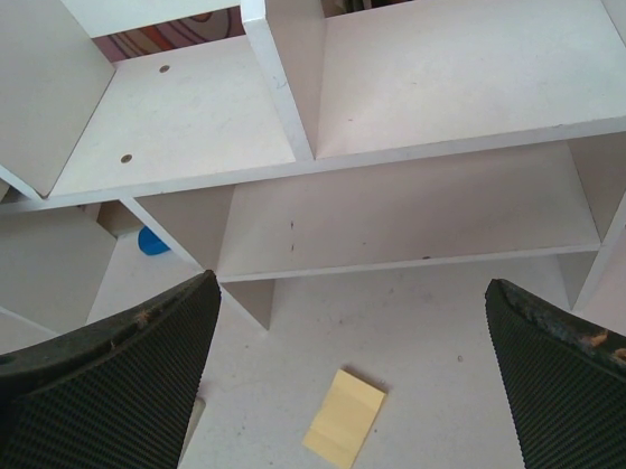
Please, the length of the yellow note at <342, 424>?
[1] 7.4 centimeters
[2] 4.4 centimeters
[1]
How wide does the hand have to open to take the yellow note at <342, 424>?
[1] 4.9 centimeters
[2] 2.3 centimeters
[1]
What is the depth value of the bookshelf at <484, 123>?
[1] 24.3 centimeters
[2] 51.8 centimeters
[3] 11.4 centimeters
[1]
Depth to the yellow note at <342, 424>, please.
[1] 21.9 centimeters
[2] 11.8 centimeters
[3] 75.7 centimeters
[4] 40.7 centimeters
[4]
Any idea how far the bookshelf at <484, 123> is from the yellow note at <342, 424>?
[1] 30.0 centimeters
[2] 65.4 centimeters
[1]
